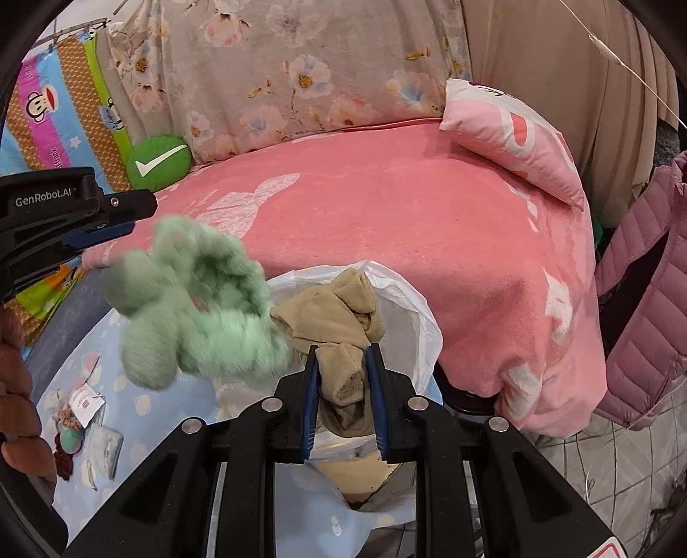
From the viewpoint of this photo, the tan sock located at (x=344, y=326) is 134 mm away.
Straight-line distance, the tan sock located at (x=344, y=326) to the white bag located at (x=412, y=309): 162 mm.
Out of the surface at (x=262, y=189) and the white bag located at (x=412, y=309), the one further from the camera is the surface at (x=262, y=189).
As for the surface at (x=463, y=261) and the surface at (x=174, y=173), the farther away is the surface at (x=174, y=173).
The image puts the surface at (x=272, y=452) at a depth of 63 mm.
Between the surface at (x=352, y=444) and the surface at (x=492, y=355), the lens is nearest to the surface at (x=352, y=444).
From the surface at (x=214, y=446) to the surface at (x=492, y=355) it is 352 mm.
